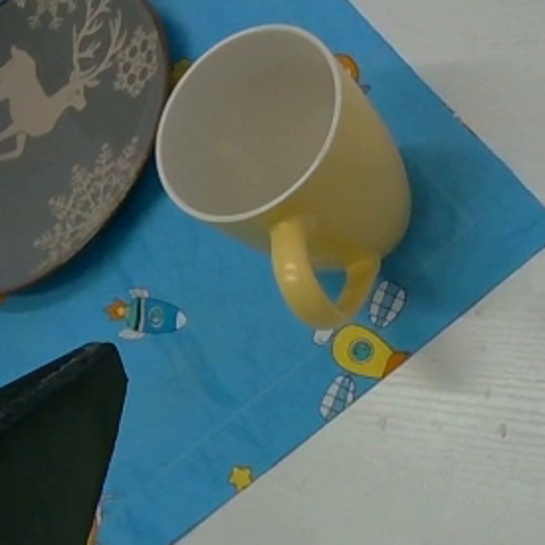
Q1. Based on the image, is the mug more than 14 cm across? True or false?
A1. false

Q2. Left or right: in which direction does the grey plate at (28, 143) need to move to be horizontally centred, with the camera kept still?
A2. right

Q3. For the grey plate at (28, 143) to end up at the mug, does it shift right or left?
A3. right

